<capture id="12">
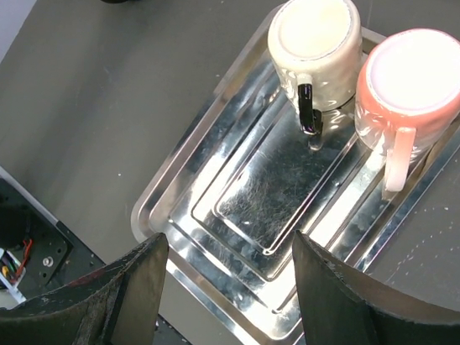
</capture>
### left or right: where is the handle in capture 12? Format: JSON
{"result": "right"}

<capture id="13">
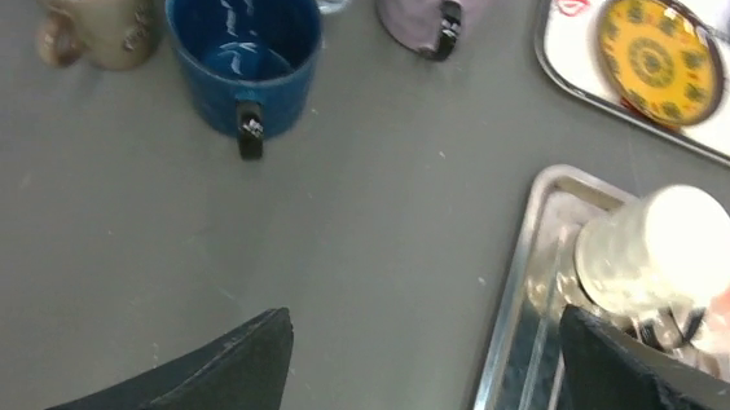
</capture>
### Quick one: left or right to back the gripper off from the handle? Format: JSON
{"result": "right"}

